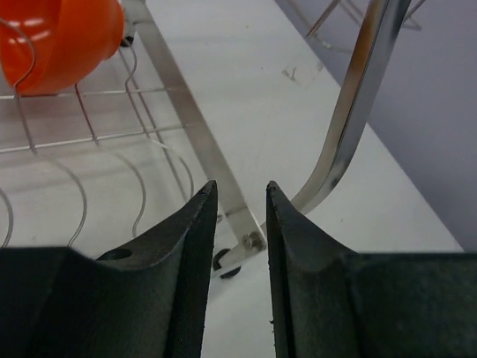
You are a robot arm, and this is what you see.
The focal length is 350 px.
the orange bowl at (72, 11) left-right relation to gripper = Left
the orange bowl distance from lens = 19 centimeters
